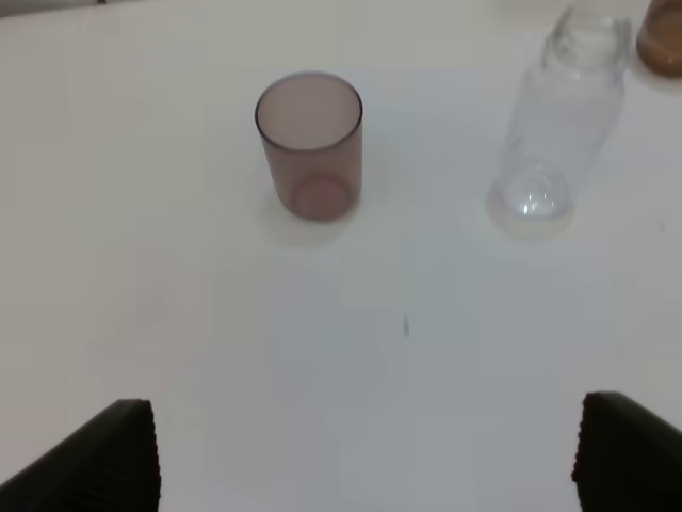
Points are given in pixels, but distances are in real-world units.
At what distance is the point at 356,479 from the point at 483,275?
15.7 cm

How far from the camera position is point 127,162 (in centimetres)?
51.4

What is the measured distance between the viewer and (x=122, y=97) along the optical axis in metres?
0.557

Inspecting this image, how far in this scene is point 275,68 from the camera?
0.567m

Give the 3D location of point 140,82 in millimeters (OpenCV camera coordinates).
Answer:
(-173, -147, 567)

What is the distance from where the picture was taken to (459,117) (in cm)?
51.9

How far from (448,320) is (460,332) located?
0.011m

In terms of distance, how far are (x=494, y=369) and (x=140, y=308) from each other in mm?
236

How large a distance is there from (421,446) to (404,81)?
308 mm

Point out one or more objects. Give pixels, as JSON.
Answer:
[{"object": "pink cup", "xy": [309, 143]}]

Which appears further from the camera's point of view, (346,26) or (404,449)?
(346,26)

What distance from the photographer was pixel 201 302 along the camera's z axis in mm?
439

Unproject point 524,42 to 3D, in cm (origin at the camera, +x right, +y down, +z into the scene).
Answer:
(16.0, -18.2, 56.7)

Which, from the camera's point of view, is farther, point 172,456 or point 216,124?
point 216,124

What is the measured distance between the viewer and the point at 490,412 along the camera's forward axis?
385 millimetres

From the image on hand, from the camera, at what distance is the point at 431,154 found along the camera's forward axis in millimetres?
500

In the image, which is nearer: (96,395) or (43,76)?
(96,395)

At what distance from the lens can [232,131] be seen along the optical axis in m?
0.527
